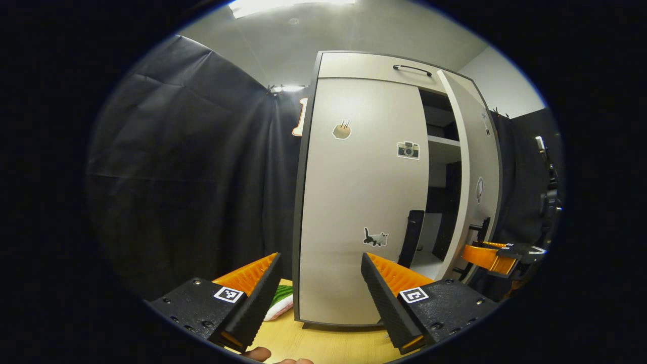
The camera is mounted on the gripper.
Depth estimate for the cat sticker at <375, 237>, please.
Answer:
29.1 centimetres
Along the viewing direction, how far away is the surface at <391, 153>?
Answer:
29.0 centimetres
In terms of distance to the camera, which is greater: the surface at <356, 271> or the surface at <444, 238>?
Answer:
the surface at <444, 238>
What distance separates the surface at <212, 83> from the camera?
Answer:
45.5 centimetres
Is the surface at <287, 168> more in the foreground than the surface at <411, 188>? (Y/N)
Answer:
N
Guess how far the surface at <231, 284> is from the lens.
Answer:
7.5 centimetres
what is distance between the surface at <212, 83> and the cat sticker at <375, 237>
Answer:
88.7 centimetres
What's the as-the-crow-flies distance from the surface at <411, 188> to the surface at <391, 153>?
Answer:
8.6 centimetres
